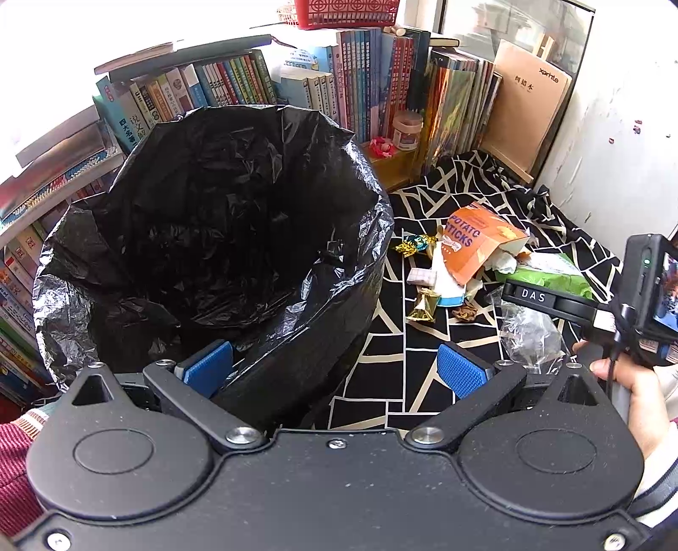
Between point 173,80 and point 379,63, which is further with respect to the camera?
point 379,63

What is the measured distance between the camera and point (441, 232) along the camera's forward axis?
50.5 centimetres

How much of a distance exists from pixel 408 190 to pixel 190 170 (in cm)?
42.8

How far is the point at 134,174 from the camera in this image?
0.775ft

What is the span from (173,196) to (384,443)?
0.31 meters

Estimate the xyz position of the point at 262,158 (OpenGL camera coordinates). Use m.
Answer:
(-0.075, 0.111, -0.301)

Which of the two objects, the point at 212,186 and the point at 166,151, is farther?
the point at 212,186

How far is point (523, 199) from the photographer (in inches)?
23.12

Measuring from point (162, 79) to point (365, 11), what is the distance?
12.80 inches

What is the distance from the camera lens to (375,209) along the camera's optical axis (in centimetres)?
19.0

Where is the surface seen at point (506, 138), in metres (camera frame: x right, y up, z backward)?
(0.392, 0.299, -0.610)

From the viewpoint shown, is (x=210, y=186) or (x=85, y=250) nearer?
(x=85, y=250)

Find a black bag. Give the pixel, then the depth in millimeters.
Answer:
(211,221), 339 millimeters

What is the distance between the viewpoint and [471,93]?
22.14 inches

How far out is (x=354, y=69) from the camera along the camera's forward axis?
429mm

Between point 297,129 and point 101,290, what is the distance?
0.752ft

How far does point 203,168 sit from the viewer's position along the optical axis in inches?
11.79

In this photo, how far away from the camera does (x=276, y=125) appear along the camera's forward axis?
285 mm
